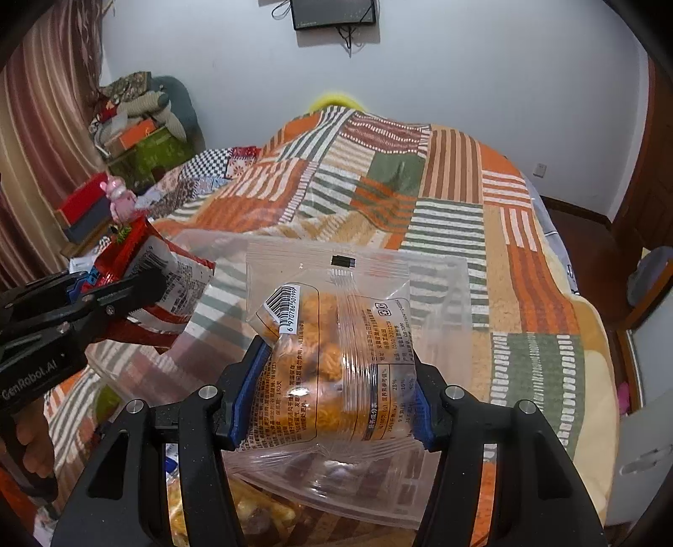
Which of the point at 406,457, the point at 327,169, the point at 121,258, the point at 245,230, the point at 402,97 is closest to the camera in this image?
the point at 121,258

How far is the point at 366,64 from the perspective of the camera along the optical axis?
96.3 centimetres

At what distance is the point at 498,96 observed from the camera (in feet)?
2.93

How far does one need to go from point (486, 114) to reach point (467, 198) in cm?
111.8

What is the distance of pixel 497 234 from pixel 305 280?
14.23 inches

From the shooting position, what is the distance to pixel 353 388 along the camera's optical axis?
0.262ft

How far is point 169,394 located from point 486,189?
0.56 metres

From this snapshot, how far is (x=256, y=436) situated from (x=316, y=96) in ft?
4.87

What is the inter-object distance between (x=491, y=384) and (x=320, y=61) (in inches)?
57.43

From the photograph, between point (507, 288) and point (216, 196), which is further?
point (216, 196)

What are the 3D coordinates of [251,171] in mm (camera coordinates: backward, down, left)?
(-496, -228, 163)

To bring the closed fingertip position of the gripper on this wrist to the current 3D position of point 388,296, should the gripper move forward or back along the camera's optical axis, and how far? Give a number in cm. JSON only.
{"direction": "back", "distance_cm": 1.9}

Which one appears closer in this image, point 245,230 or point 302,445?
point 302,445

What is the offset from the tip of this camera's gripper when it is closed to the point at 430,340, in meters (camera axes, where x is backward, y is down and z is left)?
(-0.069, 0.013, -0.082)

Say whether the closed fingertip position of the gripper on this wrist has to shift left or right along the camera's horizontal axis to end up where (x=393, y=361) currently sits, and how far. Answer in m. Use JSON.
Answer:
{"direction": "right", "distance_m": 0.022}

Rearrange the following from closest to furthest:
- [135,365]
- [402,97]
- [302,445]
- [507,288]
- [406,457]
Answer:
1. [302,445]
2. [406,457]
3. [135,365]
4. [507,288]
5. [402,97]

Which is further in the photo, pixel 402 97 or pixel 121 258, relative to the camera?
pixel 402 97

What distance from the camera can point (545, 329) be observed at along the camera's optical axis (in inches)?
6.98

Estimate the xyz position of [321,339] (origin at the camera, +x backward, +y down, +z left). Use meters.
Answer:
(-0.090, 0.021, 0.003)

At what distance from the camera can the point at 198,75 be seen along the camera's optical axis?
105.1cm

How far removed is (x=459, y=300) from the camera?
0.686 feet

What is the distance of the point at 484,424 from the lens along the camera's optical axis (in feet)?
0.19

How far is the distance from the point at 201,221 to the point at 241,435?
17.12 inches

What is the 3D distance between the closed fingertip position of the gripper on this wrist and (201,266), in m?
0.10

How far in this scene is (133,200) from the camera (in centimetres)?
79.8

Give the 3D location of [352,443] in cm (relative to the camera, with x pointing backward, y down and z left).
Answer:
(-8.0, 5.9, -0.8)

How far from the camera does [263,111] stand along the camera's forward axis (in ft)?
4.07
